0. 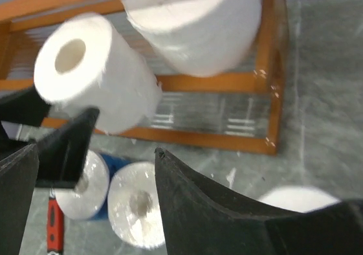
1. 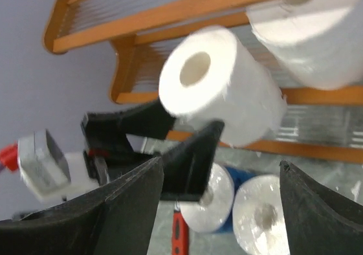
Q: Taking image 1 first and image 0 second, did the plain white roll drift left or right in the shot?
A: Left
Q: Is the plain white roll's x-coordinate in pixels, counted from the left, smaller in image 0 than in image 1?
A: Yes
